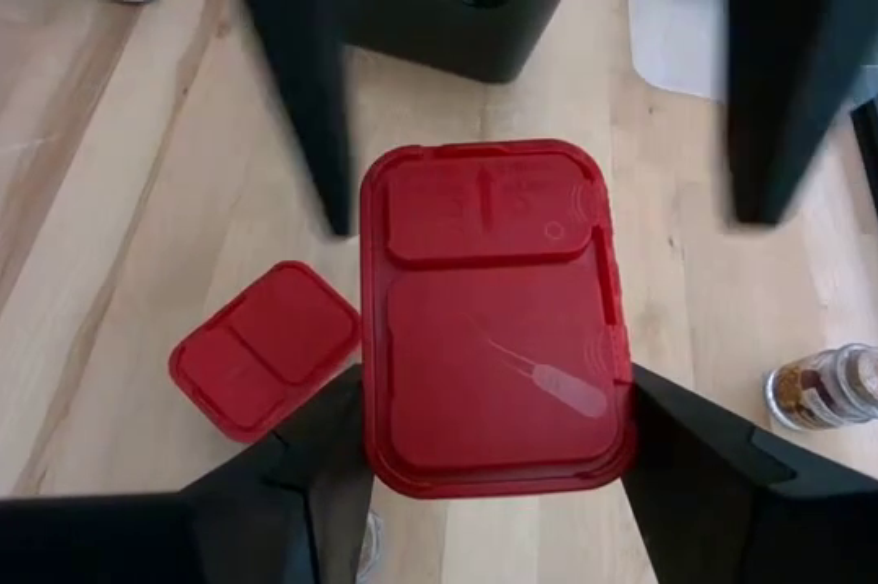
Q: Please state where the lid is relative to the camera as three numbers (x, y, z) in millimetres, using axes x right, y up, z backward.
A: [-10, -24, -87]
